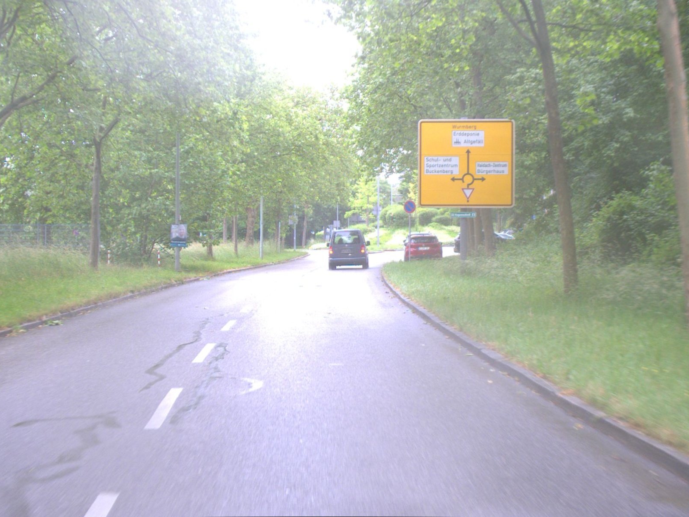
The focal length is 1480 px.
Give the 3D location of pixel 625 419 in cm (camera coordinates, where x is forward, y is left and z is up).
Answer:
(1200, -227, -130)

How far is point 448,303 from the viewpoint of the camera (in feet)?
93.9

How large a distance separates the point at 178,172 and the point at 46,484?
49788 mm

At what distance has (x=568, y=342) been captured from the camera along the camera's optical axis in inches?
697

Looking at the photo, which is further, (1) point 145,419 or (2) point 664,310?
(2) point 664,310

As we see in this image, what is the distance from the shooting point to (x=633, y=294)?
2565 centimetres

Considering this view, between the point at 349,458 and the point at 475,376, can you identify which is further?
the point at 475,376

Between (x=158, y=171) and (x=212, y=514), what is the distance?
152 feet

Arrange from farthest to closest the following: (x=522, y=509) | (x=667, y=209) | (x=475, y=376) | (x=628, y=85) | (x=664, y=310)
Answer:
(x=628, y=85), (x=667, y=209), (x=664, y=310), (x=475, y=376), (x=522, y=509)

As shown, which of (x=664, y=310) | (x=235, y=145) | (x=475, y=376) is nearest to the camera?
(x=475, y=376)

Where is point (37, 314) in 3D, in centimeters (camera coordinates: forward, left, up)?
(2570, 537, -98)

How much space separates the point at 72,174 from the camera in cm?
5287

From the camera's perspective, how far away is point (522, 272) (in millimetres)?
37972

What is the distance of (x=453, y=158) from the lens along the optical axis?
1674 inches

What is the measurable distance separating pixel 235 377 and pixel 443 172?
89.0ft

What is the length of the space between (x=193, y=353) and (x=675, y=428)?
963 centimetres

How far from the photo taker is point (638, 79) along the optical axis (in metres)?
38.9

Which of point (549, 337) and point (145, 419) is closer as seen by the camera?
point (145, 419)

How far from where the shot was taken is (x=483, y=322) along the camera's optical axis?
898 inches

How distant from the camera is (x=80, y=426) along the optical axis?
1215cm

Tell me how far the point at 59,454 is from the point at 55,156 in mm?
46355

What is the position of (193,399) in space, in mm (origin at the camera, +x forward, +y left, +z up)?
(13938, 1430, -1320)

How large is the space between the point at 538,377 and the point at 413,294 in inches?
809
